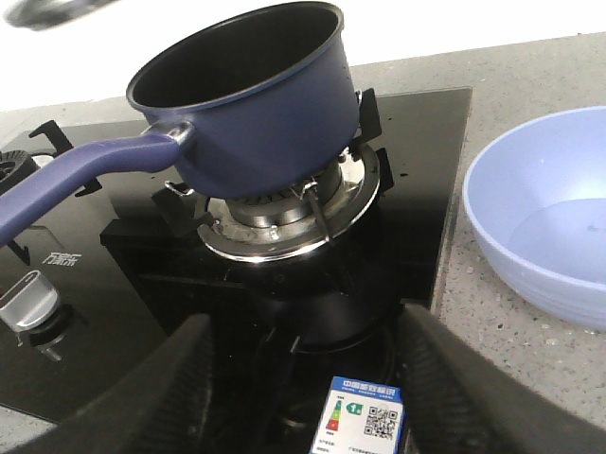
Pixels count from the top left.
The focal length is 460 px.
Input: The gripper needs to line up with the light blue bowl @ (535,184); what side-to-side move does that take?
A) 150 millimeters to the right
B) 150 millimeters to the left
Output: A
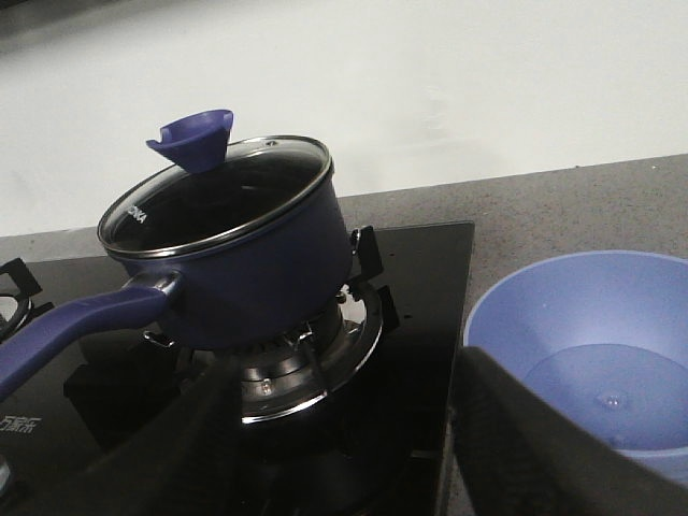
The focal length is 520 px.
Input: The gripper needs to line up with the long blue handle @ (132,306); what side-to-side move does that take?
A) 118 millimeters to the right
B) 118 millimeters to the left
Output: B
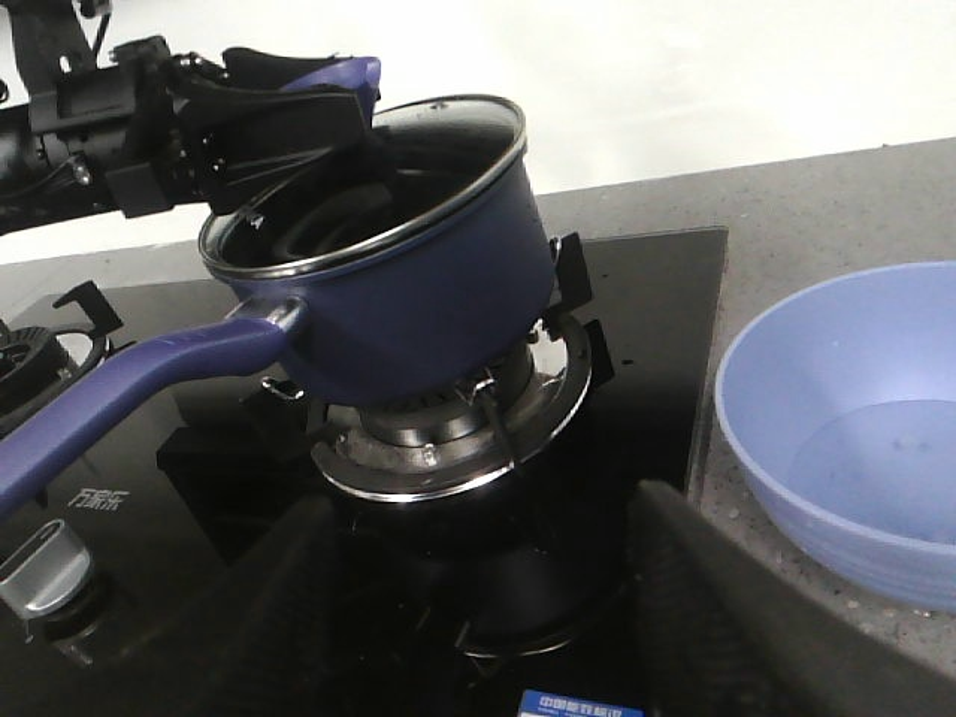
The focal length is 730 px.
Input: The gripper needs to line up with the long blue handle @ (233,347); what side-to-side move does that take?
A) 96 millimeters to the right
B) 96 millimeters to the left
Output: B
